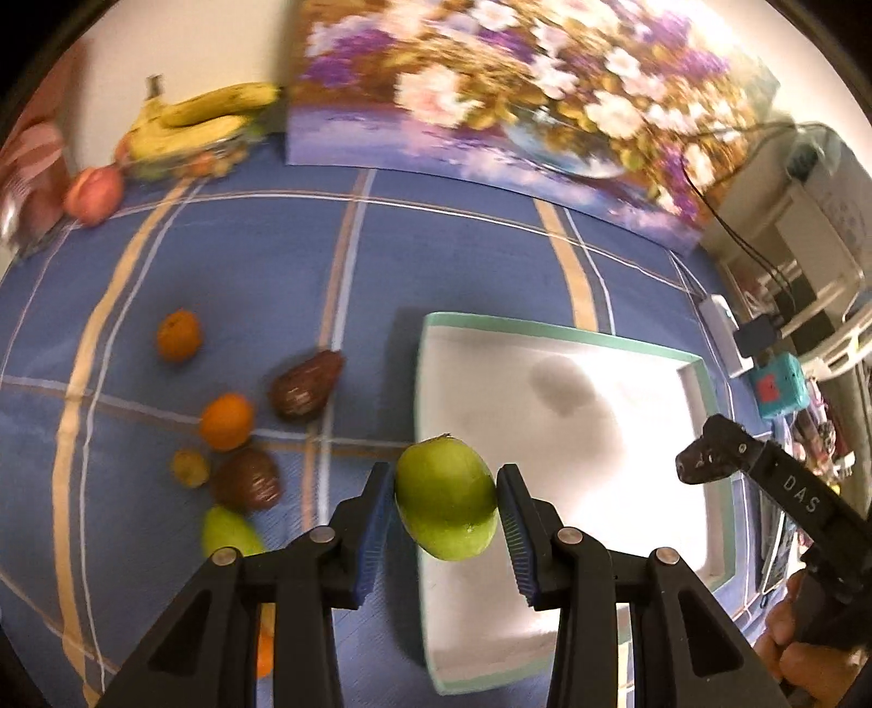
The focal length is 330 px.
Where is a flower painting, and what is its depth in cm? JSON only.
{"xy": [610, 128], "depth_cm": 26.4}
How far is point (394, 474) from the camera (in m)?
0.123
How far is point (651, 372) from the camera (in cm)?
27.9
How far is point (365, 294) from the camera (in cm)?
23.7
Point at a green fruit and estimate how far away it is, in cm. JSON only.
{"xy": [446, 490], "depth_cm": 11.0}
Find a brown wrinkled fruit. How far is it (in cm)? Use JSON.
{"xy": [301, 391], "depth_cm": 17.7}
